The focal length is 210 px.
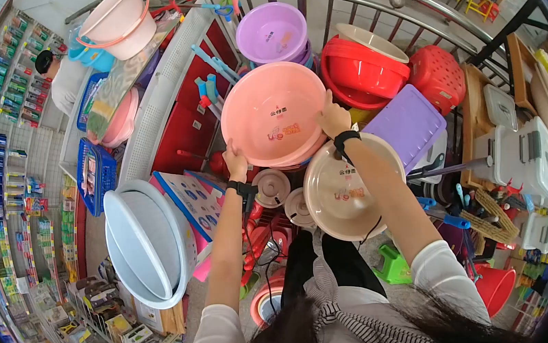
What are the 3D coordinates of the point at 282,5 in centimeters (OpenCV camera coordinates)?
(4.5, -70.8, 69.5)

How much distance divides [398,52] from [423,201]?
62.6 cm

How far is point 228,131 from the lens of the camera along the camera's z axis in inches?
25.64

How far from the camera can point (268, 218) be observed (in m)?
1.340

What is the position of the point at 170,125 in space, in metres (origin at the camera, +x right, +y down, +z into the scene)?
(-0.493, -0.212, 0.897)

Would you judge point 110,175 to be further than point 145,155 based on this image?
No

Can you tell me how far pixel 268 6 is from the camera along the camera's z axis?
2.326ft

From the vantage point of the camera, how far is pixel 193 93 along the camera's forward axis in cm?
97.4

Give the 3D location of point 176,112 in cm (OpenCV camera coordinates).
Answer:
(-47.1, -27.8, 90.6)

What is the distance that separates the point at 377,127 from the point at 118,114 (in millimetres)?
1077

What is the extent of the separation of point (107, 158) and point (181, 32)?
62.7 centimetres

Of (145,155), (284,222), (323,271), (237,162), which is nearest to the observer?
(323,271)

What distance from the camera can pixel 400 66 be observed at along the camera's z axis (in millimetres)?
632

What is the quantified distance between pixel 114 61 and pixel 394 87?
1.318 metres

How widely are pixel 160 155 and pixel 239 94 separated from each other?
0.523 m

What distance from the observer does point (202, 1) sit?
0.704 meters

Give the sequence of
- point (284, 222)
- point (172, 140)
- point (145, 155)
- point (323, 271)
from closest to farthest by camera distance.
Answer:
point (323, 271) < point (145, 155) < point (172, 140) < point (284, 222)

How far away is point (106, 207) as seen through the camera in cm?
48.0

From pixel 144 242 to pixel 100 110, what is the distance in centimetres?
70.9

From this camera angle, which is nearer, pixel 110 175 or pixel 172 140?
pixel 110 175

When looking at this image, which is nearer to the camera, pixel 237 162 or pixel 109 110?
pixel 237 162

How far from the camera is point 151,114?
2.482 ft

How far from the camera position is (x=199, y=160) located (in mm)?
1254
